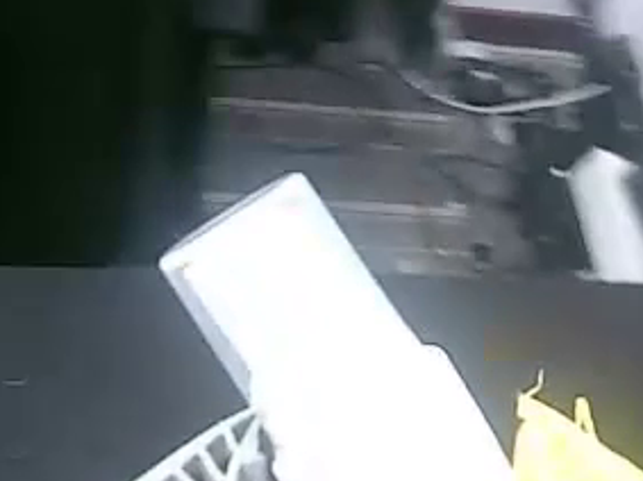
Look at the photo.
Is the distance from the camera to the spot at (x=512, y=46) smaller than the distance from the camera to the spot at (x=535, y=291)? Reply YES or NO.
NO
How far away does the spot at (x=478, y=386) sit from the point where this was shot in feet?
1.7 feet
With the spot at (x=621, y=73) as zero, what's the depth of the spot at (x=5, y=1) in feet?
-2.9 feet
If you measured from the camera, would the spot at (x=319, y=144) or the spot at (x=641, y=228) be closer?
the spot at (x=641, y=228)
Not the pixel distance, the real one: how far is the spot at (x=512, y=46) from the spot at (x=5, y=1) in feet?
4.3 feet
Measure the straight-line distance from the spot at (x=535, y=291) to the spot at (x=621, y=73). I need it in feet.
3.5 feet
